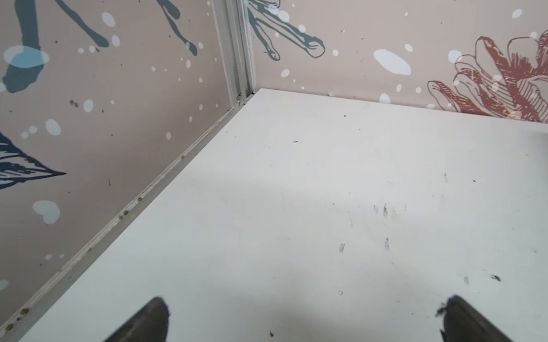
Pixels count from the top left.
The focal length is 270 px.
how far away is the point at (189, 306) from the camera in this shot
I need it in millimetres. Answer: 221 millimetres
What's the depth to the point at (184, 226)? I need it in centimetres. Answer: 28 centimetres
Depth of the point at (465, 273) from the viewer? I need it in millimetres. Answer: 209 millimetres
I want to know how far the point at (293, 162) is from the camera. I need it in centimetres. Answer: 33 centimetres
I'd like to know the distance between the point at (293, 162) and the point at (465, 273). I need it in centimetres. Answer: 20 centimetres
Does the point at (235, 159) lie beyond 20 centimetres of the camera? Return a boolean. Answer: true
